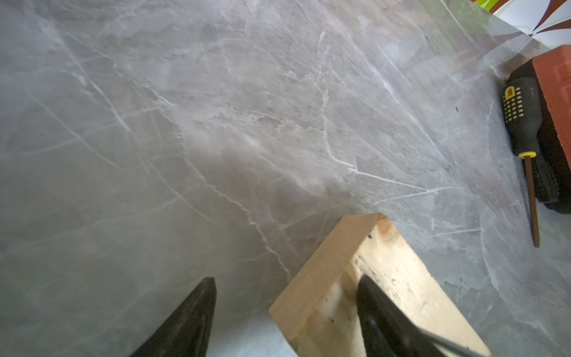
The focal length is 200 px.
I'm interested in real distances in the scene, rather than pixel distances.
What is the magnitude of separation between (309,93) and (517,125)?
0.903 feet

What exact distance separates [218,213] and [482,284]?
23.8 centimetres

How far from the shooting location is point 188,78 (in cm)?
13.6

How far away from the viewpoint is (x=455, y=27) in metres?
0.28

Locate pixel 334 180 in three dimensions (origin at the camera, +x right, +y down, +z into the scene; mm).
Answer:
(39, 3, 155)

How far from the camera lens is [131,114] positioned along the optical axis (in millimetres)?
120

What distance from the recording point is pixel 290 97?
16.0 cm

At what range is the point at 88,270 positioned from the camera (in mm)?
98

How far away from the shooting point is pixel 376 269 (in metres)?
0.10

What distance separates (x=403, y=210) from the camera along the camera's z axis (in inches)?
6.72

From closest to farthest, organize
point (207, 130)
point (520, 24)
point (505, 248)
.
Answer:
point (207, 130), point (505, 248), point (520, 24)

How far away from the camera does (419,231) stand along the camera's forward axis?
171mm

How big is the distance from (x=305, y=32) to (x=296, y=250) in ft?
0.58

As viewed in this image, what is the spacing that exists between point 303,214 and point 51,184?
13.9 cm

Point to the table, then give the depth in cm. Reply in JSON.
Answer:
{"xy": [216, 124], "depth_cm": 13.6}

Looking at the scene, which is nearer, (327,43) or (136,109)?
(136,109)

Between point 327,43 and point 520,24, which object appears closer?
point 327,43

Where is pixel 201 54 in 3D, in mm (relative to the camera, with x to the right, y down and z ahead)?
(-59, -82, 144)
